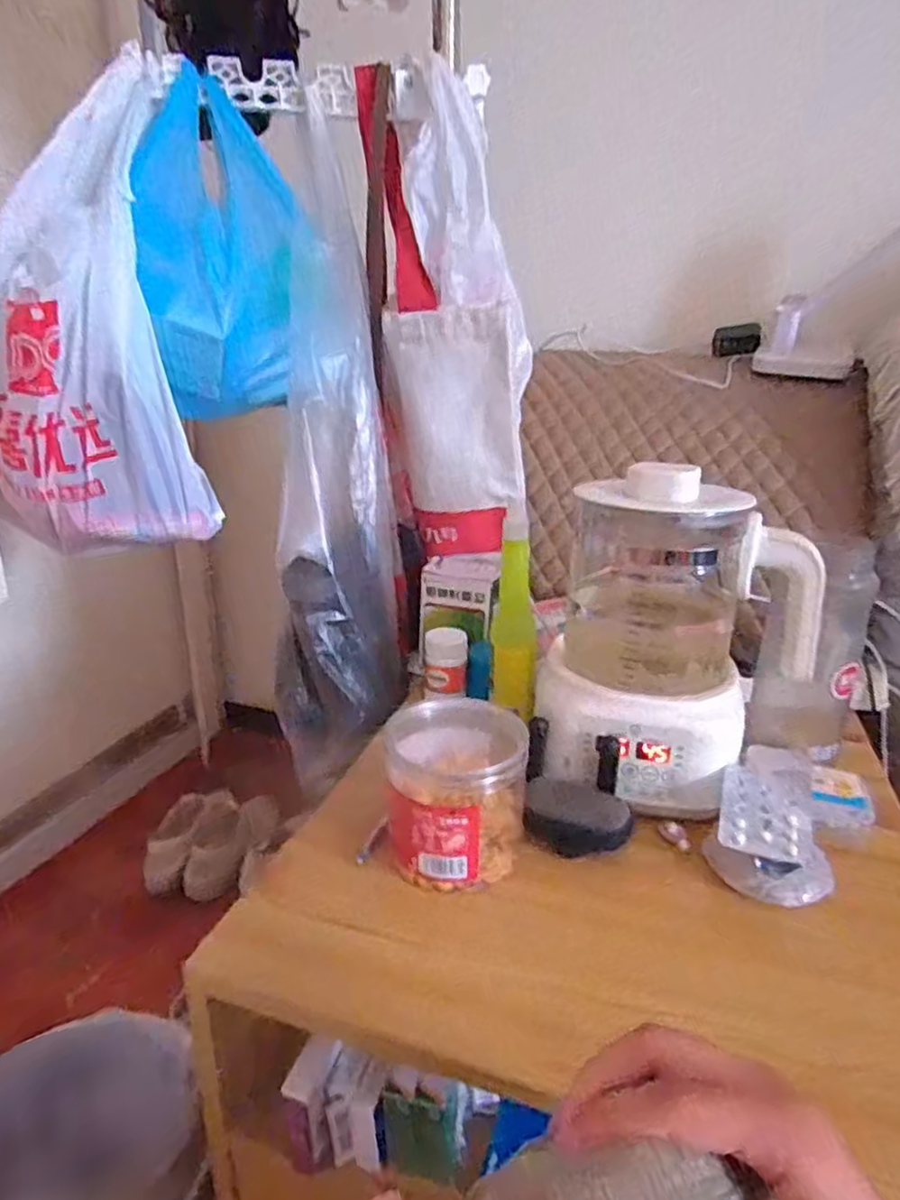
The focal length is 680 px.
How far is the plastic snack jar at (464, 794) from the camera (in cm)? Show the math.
Edges: (455, 698), (455, 890)
Physical span ≈ 13.6 cm
Apparent span = 890 − 698 = 192 px
Depth = focal length × physical span ÷ apparent span = 680 × 13.6 ÷ 192 = 48.2 cm
